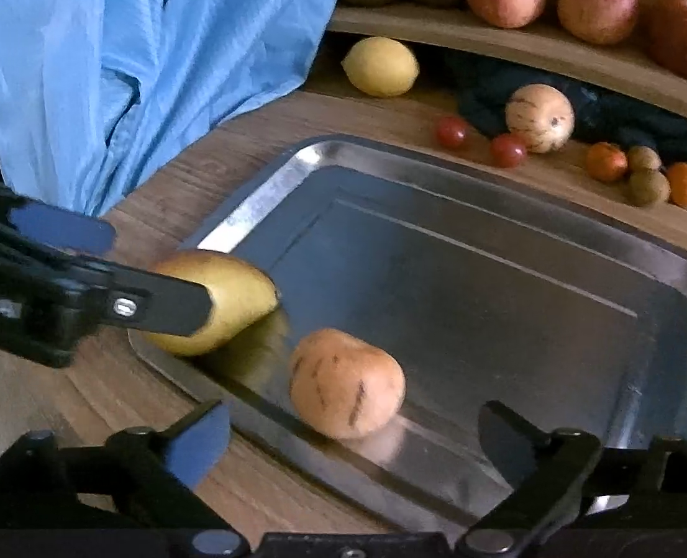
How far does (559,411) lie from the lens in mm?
190

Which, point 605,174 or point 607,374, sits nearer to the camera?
point 607,374

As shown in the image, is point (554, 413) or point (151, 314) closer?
point (151, 314)

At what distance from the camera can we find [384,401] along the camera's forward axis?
173 millimetres

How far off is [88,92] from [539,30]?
343 mm

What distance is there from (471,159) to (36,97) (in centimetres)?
32.9

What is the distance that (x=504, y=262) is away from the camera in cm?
24.9

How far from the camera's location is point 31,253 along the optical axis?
4.00 inches

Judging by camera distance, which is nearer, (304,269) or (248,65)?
(304,269)

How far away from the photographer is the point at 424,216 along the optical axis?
28.0 cm

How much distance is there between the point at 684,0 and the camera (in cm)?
22.7

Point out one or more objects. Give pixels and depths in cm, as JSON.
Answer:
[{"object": "striped fruit", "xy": [347, 384], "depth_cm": 16.9}]

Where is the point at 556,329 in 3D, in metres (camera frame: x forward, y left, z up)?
(0.218, -0.108, -0.025)

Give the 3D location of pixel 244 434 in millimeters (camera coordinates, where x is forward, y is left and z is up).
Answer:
(203, 46, -71)

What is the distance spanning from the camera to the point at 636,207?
26.7 cm

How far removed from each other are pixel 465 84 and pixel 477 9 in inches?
2.60

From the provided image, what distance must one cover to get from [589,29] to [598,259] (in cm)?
18.4

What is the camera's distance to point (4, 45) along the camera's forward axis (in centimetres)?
24.6
